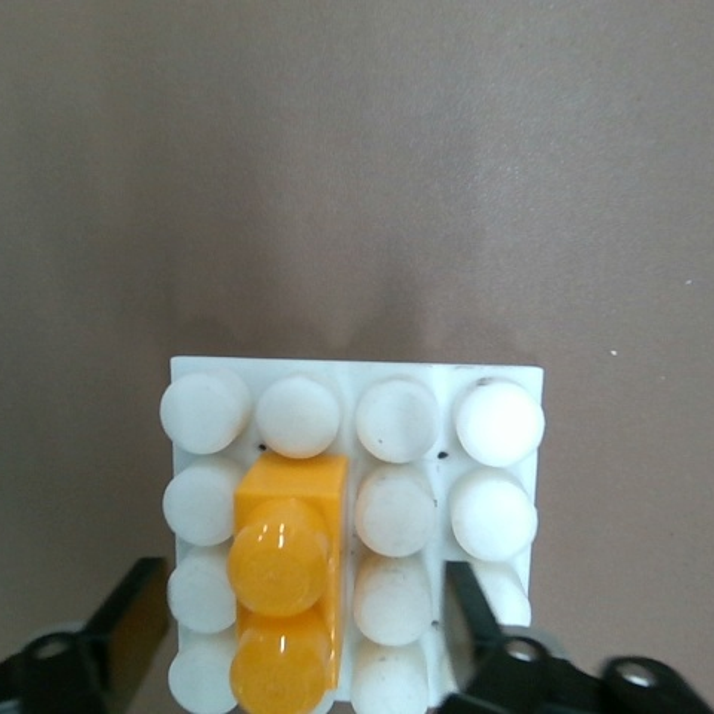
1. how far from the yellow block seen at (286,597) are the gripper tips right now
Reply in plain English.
The yellow block seen at (286,597) is located 3.2 centimeters from the end effector's fingertips.
